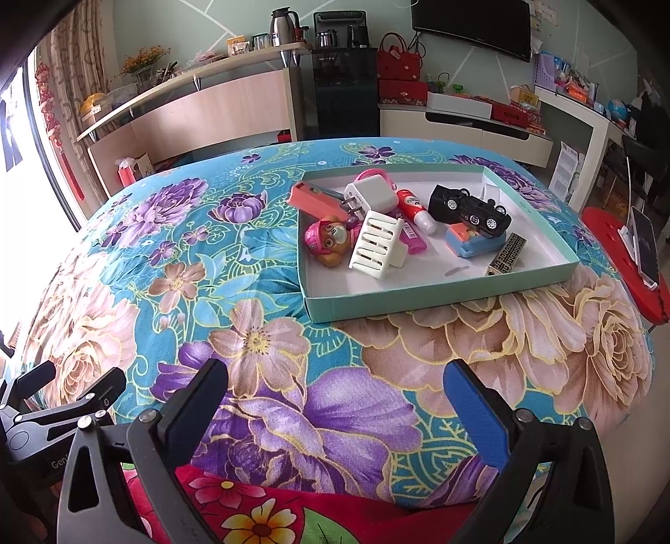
Operator: Where along the depth axis is the shiny black toy car @ (x=469, y=209), counting from the camera?
Robot: 213 mm
Operator: Where along the depth axis is the box @ (x=419, y=304), counting from the camera?
Robot: 195 mm
Operator: Where along the depth axis is the thin dark bar @ (x=507, y=255), counting from the camera?
Robot: 210 mm
Operator: Where along the depth axis is the pink puppy toy @ (x=329, y=241), counting from the camera?
Robot: 225 mm
Operator: Where along the depth axis is the spot at pixel (x=379, y=191), counting from the camera?
Robot: 249 mm
Operator: Where along the depth axis is the blue block @ (x=473, y=243), counting from the camera?
Robot: 219 mm
Operator: Does the white plug @ (x=371, y=195) lie beyond 98 mm of the camera? Yes or no?
Robot: Yes
Operator: Checking: how far is the spot at pixel (x=413, y=432) from my camera right now?
Robot: 140 mm
